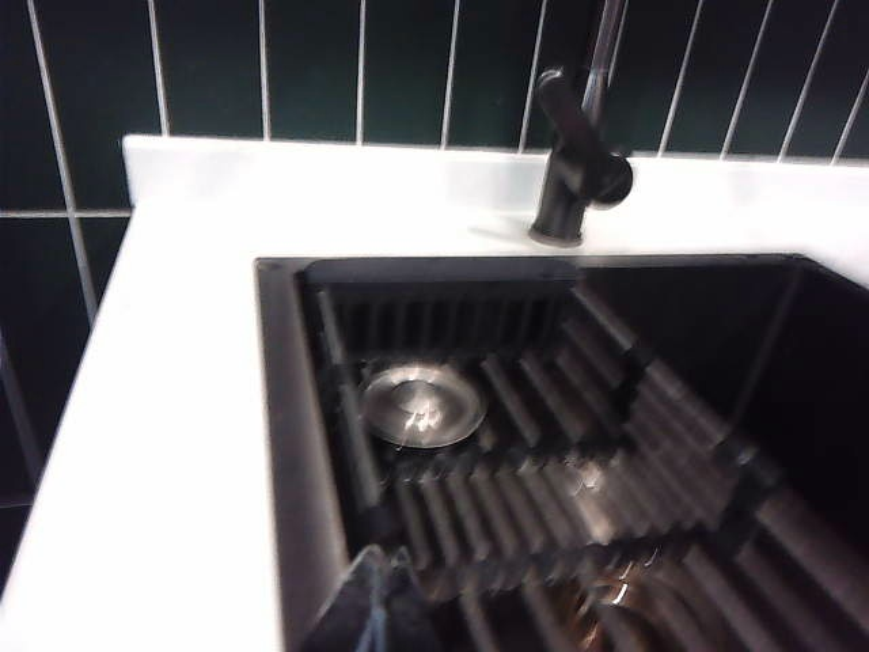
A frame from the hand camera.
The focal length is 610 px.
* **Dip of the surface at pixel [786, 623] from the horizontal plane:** 62°
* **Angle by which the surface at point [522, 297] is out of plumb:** 3°
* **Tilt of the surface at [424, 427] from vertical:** 81°
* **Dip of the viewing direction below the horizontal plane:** 29°
